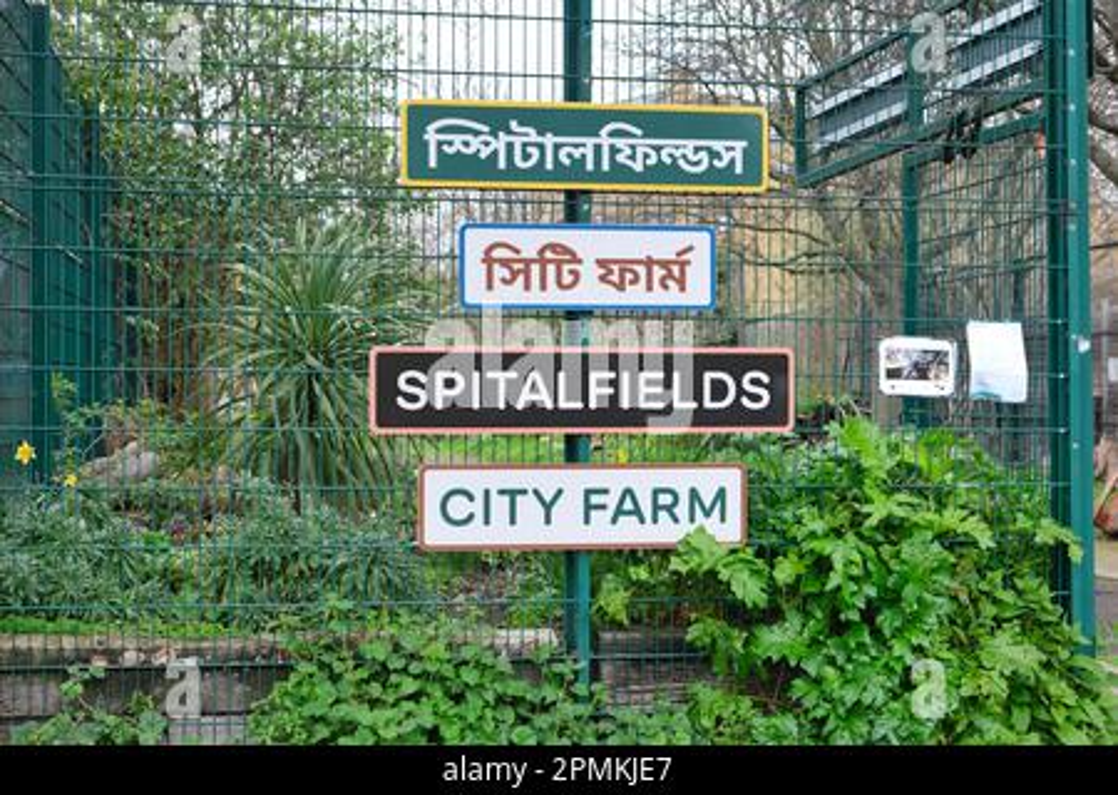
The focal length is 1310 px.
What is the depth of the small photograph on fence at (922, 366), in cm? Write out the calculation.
Edges: (878, 366), (957, 366)
Physical size ≈ 34.1 cm
Size in pixels = 957 − 878 = 79 px
Distance from the camera = focal length × physical size / size in pixels = 1310 × 34.1 / 79 = 565.5 cm
